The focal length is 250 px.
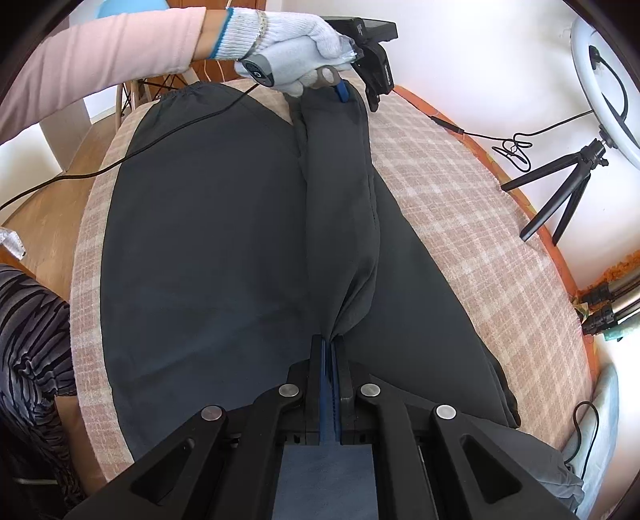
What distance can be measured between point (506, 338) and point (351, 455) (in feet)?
0.599

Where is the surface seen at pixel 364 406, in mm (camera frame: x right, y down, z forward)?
(14, 42, 72)

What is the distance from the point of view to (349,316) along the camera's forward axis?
13.7 centimetres

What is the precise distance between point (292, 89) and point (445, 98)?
0.380m

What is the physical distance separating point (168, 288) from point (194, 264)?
0.089ft

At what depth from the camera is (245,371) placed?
5.54 inches

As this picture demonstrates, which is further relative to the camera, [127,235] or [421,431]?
[127,235]

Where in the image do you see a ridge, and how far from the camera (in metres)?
[340, 192], 0.180 metres

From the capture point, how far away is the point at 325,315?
0.133 m

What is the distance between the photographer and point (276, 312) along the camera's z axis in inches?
6.30

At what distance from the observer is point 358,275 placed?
145mm

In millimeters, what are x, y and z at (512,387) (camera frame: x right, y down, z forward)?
(184, 107, 168)

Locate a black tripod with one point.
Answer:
(560, 192)

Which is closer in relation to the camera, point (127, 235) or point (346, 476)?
point (346, 476)

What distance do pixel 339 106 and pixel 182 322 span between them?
29.4cm

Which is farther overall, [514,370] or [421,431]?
[514,370]

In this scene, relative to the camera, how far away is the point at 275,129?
249 mm

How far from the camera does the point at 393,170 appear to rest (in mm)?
254

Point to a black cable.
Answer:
[80,176]

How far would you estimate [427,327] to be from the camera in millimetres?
163

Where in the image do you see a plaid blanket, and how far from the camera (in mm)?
(472, 224), 240 mm
